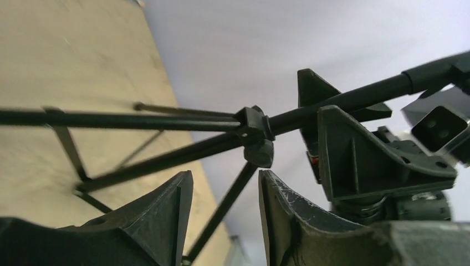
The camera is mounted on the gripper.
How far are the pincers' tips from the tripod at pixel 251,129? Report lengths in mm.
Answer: 72 millimeters
